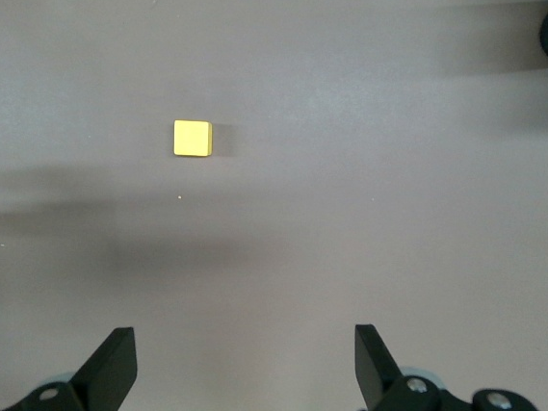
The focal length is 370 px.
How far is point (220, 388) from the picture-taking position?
25.93 inches

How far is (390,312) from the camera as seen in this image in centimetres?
63.0

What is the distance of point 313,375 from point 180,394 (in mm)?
237

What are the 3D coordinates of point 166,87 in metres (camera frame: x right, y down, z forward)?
(-0.167, -0.183, 0.569)

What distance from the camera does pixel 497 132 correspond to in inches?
22.66

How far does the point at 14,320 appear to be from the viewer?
25.21 inches

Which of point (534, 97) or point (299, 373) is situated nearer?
point (534, 97)

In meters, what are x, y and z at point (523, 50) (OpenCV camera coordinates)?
(0.375, -0.233, 0.554)

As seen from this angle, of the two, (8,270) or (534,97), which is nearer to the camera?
(534,97)

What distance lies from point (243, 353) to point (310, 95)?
17.52 inches

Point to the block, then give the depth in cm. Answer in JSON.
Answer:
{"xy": [192, 138], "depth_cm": 53.8}

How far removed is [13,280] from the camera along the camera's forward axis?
0.627 m

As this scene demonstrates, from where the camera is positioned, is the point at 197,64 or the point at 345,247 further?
the point at 345,247

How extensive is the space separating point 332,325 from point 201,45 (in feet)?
1.638

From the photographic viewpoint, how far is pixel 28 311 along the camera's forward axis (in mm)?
637

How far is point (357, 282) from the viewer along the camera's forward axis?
62.1cm

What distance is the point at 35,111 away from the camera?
22.72 inches

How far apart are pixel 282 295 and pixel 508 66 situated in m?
0.502
